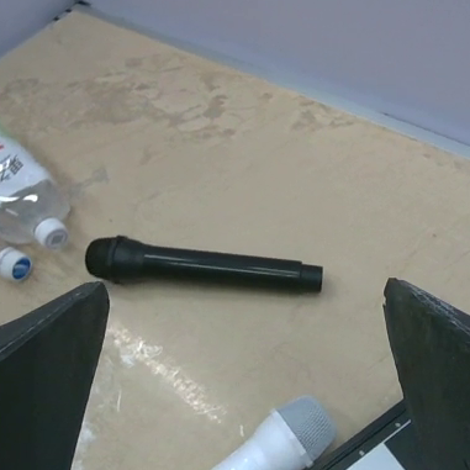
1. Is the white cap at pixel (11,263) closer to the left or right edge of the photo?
Left
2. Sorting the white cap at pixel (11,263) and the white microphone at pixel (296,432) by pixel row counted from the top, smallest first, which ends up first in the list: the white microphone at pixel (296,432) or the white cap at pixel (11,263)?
The white cap
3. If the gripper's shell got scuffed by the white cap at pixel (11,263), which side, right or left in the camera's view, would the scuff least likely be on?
Right
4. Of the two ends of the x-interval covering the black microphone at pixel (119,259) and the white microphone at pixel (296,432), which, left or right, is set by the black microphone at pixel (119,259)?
Left
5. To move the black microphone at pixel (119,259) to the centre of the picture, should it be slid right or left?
Right
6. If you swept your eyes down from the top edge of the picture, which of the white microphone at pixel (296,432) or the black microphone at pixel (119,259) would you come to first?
The black microphone
